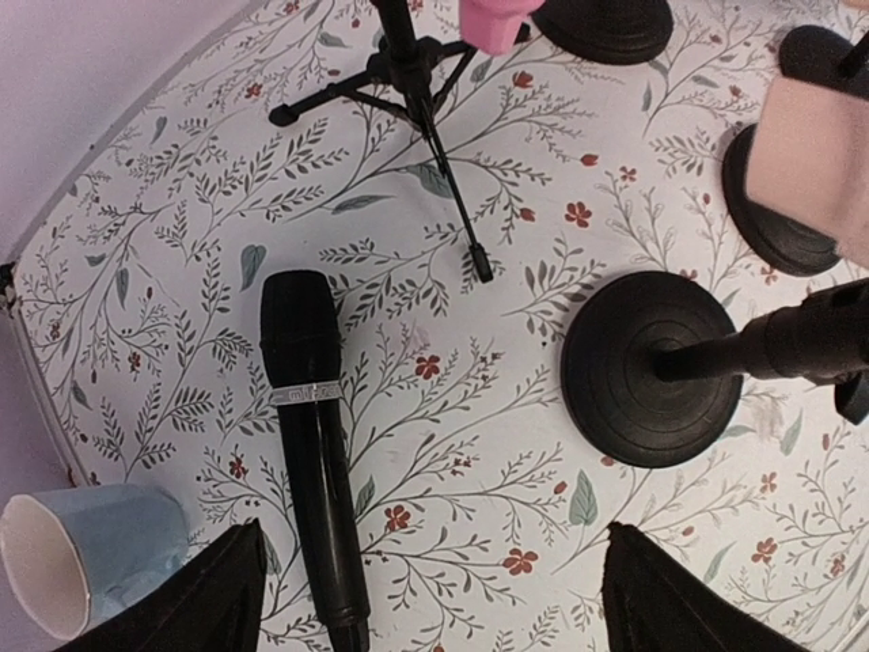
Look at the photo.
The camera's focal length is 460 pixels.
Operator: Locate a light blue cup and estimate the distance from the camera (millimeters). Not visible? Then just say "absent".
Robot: <83, 550>, 161mm
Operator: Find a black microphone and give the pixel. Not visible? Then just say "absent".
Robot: <312, 448>
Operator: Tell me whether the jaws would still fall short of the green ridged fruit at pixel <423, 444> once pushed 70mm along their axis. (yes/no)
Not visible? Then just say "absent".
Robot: absent
